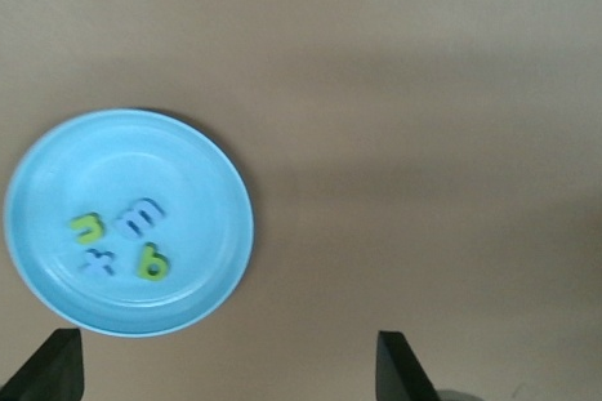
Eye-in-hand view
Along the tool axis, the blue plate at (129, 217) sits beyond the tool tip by 258 mm.
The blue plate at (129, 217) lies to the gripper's left.
